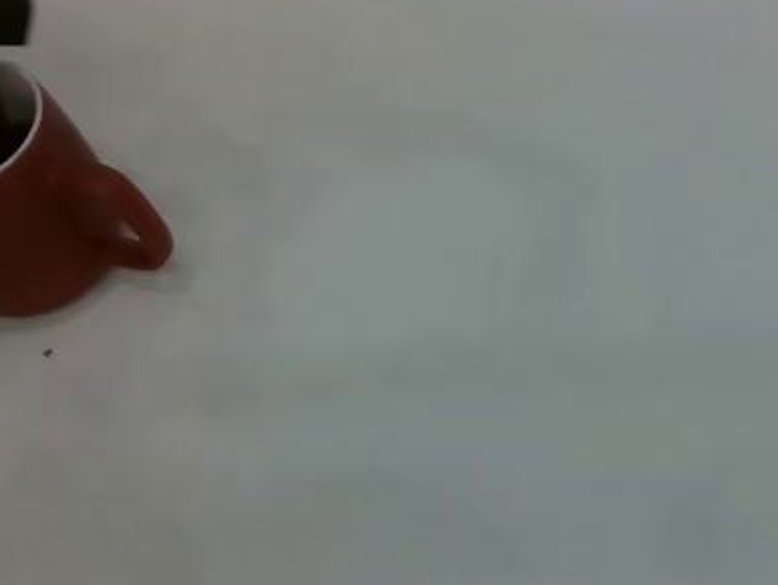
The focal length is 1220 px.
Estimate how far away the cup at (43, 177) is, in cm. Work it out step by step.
True size ≈ 10.5 cm
Edges: (43, 87), (43, 313)
Apparent size = 313 − 87 = 226 px
Distance from the camera = focal length × true size ÷ apparent size = 1220 × 10.5 ÷ 226 = 56.7 cm
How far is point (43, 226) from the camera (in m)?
0.537
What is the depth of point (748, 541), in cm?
51.2
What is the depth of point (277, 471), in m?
0.535
